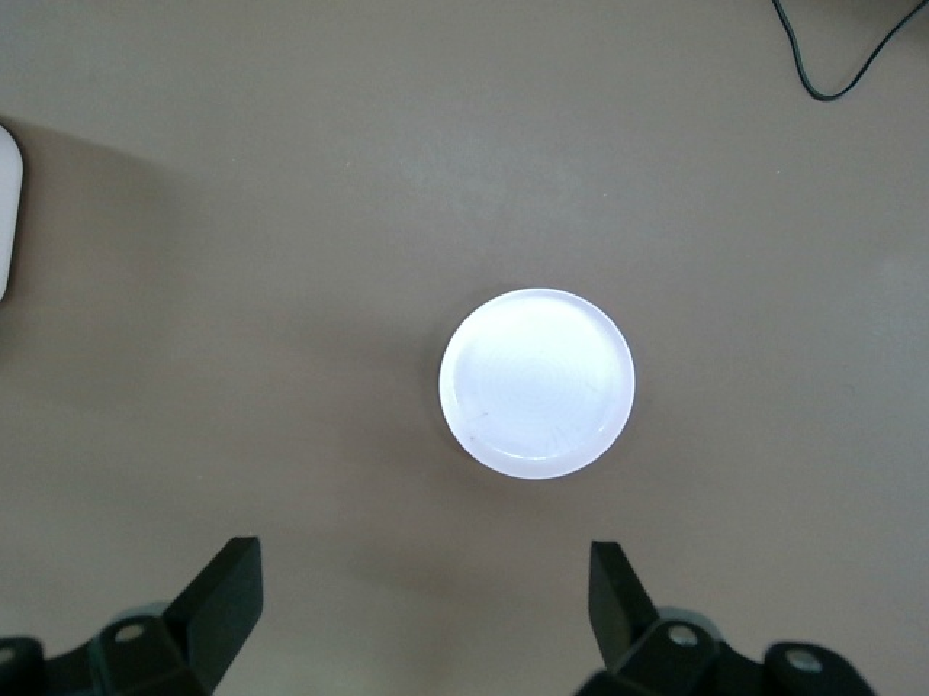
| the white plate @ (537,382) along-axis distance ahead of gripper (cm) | 38.5 |
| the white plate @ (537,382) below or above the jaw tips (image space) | above |
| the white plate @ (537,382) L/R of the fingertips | right |
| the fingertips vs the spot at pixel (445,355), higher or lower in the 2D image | lower |
